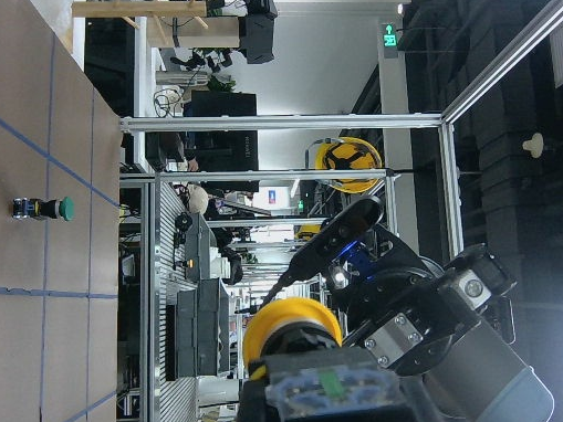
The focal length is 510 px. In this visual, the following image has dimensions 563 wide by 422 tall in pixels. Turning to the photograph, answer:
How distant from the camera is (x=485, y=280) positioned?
10.52 inches

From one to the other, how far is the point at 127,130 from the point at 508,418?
1236mm

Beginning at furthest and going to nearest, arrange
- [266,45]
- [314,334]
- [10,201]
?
[266,45] > [10,201] > [314,334]

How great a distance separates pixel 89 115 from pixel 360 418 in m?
1.155

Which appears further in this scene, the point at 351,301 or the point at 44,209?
the point at 44,209

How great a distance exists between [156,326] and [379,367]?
1.893 m

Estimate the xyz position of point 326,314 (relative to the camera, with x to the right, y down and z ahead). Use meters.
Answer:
(0.017, 0.039, 0.194)

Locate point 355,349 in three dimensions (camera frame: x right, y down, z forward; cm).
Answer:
(2.3, 4.3, 15.8)

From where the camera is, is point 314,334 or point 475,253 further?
point 475,253

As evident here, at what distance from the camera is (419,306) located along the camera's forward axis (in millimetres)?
283

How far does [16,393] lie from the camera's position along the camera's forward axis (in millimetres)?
761

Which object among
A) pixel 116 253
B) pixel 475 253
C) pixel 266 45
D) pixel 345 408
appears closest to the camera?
pixel 345 408

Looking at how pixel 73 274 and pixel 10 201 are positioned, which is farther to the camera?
pixel 73 274

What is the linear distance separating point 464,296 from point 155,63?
2.340 metres

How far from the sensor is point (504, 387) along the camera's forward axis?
1.360ft

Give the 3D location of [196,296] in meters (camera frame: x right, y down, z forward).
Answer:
(-0.350, 0.353, 2.109)

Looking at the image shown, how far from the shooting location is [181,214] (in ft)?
7.970

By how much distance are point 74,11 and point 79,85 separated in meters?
0.194

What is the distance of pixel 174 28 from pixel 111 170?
44.63 inches

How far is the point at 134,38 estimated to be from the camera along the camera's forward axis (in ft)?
7.026

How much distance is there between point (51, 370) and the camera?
2.936 ft

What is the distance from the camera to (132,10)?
1189mm

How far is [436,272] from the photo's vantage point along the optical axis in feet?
1.251
